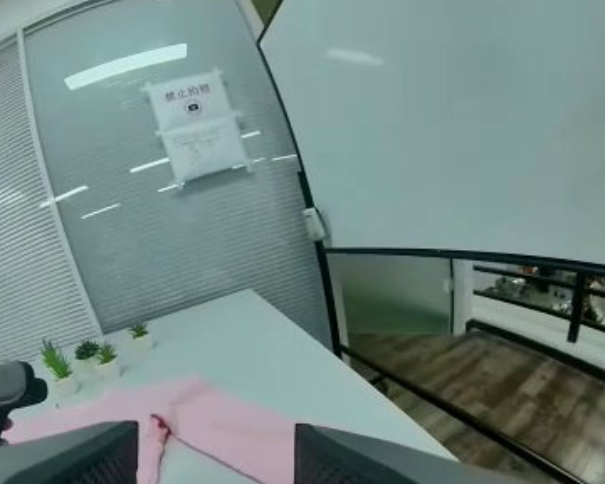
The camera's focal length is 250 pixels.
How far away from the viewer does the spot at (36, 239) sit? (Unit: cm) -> 69.3 centimetres.
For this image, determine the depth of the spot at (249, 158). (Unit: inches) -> 43.8 inches.
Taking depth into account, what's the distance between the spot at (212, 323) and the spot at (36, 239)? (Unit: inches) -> 34.6 inches.
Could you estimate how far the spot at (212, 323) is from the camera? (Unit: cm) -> 68.0 centimetres.
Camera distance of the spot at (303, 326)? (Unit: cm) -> 121.6 centimetres.
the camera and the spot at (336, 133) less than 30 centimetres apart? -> Nope.
